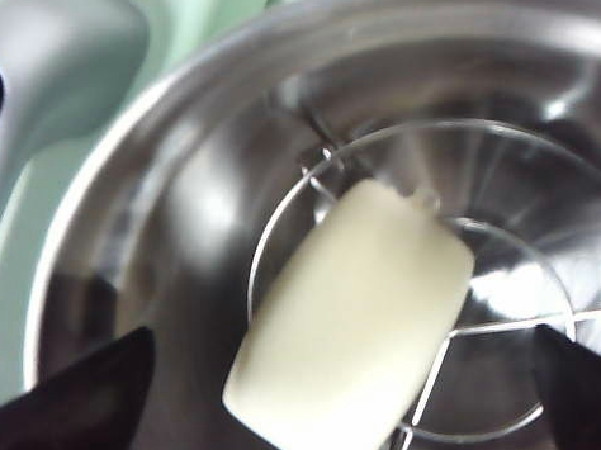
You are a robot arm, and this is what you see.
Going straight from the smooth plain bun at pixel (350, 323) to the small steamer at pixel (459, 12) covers 6.1 cm.
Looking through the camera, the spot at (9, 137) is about 12.4 cm away.
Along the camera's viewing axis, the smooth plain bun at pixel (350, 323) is 11.2 cm out.
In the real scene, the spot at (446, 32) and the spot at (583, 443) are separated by 7.7 cm, point to point.
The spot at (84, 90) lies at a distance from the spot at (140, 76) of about 1.9 cm.
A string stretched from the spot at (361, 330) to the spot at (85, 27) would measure 9.6 cm.
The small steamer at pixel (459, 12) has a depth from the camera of 9.8 cm.
